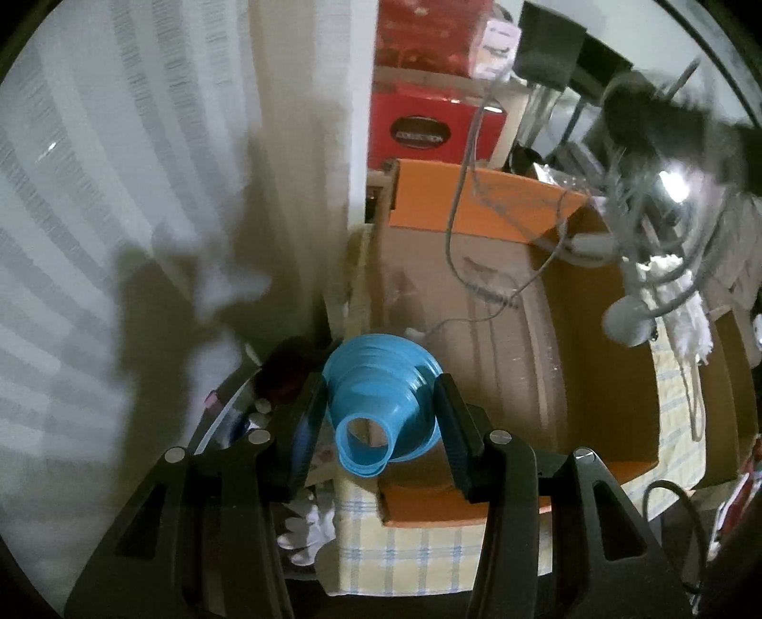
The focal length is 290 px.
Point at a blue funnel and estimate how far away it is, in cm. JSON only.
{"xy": [379, 379], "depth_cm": 10.8}
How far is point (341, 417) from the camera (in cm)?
10.2
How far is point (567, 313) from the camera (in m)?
0.314
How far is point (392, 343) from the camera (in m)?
0.122
